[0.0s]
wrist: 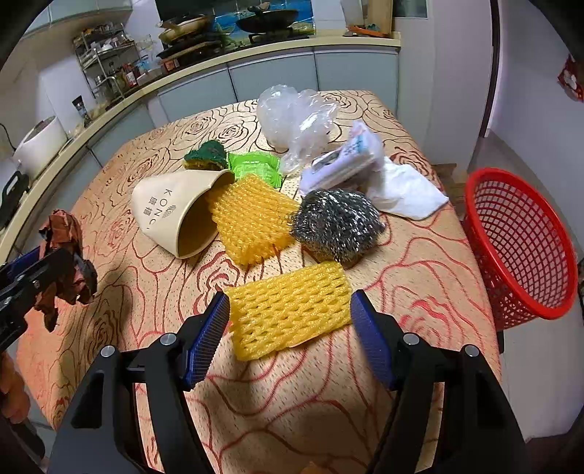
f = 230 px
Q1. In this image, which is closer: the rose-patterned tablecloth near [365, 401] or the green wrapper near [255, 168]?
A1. rose-patterned tablecloth

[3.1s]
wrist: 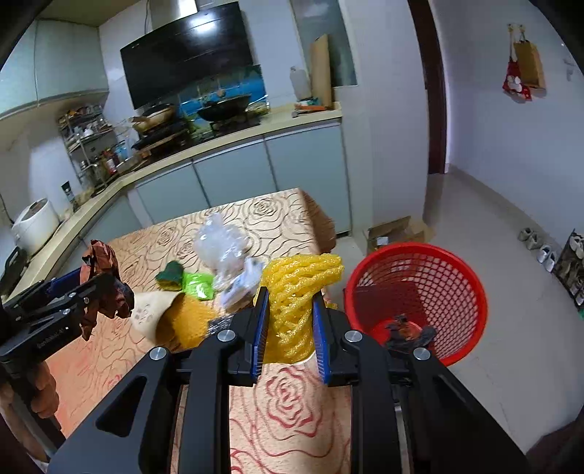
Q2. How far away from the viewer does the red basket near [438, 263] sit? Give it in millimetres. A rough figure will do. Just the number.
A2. 305

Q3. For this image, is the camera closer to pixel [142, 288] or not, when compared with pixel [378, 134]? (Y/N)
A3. Y

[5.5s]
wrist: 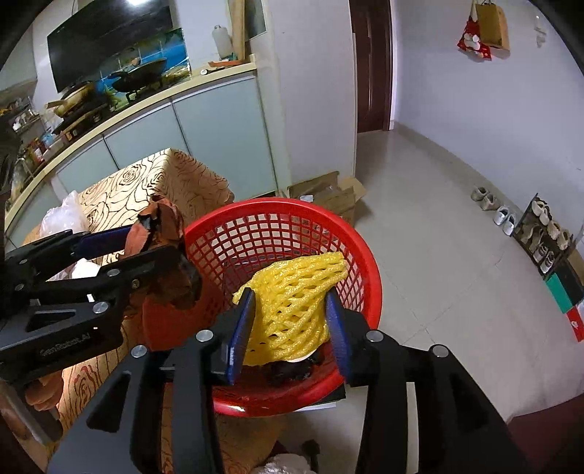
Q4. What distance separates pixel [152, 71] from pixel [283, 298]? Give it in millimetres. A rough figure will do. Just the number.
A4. 1240

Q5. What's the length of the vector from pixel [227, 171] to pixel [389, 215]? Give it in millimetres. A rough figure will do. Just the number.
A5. 877

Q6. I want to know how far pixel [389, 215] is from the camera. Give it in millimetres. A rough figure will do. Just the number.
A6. 1122

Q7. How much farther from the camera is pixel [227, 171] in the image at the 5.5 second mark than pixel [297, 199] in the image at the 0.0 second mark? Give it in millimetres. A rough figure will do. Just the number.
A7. 873

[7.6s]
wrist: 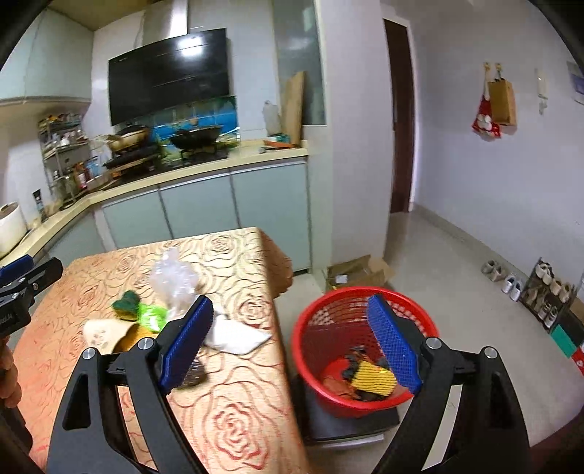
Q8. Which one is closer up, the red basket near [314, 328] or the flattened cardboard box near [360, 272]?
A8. red basket

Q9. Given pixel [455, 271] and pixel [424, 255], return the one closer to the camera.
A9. pixel [455, 271]

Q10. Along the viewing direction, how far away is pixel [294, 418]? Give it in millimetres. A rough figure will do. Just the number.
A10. 177

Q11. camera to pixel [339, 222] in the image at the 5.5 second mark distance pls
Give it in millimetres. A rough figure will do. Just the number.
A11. 206

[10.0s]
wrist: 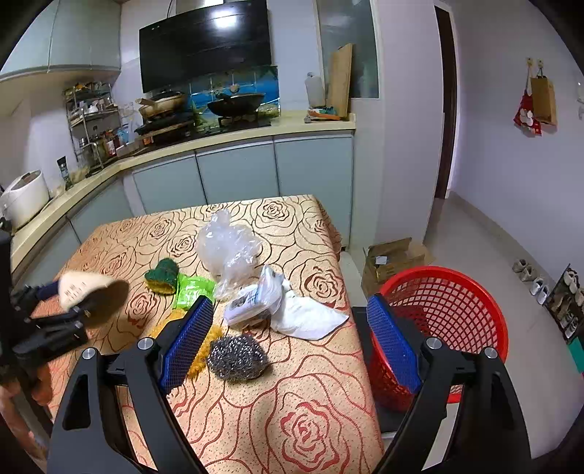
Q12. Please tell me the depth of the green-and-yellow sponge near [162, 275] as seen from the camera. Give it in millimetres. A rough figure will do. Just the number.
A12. 276

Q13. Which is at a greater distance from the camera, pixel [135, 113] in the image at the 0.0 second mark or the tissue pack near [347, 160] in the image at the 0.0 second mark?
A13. pixel [135, 113] in the image at the 0.0 second mark

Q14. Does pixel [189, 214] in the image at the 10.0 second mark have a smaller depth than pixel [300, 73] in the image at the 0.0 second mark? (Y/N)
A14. Y

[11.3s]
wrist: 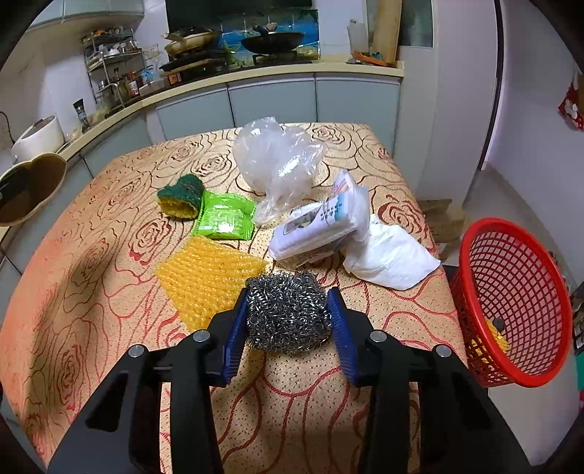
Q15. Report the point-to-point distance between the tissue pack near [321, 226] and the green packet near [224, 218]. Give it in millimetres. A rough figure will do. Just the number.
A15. 103

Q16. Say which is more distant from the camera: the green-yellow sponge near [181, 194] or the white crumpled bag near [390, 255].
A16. green-yellow sponge

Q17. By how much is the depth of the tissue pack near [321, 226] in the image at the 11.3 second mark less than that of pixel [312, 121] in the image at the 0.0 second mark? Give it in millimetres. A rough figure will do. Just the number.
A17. 70

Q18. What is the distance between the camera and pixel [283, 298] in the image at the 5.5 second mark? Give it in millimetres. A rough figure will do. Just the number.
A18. 112

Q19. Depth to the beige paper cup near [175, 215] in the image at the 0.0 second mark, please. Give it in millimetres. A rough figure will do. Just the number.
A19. 157

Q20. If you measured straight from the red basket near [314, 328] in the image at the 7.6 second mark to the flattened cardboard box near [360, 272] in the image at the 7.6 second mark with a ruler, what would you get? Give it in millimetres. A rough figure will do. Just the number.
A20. 809

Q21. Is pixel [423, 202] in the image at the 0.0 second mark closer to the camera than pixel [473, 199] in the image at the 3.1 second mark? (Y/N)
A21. Y

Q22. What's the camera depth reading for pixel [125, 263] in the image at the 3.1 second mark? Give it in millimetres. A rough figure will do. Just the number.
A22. 454

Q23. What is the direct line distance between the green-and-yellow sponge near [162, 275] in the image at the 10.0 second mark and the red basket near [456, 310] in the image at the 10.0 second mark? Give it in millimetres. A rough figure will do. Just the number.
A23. 452

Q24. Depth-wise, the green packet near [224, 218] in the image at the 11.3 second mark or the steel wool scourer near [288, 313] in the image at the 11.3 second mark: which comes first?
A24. steel wool scourer

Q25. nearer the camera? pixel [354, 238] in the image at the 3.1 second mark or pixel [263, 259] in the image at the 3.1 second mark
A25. pixel [263, 259] in the image at the 3.1 second mark

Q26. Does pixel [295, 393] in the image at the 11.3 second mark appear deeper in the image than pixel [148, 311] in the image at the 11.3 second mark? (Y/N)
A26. N

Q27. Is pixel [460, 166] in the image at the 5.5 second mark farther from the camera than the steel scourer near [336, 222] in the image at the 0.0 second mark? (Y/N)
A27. Y

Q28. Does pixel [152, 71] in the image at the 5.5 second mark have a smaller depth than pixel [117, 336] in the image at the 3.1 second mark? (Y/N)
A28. N

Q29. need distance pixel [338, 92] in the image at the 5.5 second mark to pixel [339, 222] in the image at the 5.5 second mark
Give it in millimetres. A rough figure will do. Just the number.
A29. 747

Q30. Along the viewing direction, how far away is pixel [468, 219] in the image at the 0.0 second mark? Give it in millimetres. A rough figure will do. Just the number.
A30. 164

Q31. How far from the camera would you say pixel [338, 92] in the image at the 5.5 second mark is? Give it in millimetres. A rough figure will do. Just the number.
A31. 703

